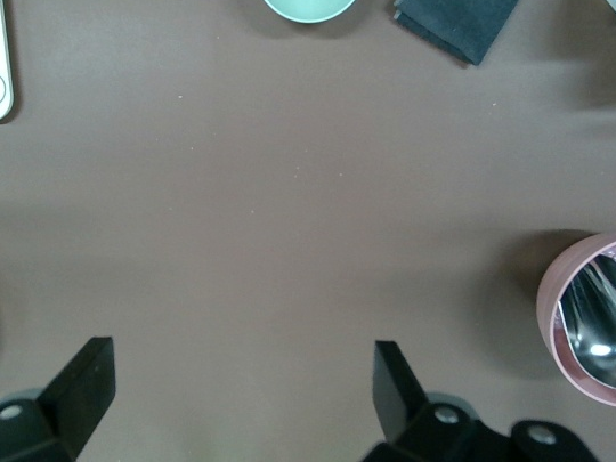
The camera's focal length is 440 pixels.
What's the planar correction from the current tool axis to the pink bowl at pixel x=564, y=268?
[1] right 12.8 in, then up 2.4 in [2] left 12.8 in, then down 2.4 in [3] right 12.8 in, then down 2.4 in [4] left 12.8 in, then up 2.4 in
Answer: 3
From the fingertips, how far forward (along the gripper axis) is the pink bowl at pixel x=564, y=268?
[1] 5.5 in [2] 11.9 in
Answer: 2
